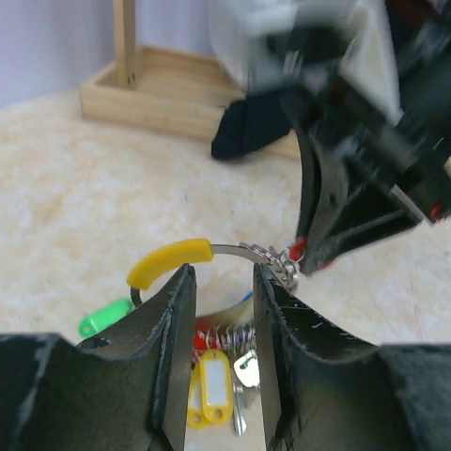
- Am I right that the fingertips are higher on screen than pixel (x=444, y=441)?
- Yes.
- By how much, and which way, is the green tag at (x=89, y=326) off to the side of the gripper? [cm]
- That's 10.6 cm left.
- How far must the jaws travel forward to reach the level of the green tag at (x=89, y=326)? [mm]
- 42 mm or so.
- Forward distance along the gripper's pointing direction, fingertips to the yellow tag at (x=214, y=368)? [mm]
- 14 mm from the fingertips.
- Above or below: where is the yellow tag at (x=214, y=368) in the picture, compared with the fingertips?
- In the picture, the yellow tag at (x=214, y=368) is below the fingertips.
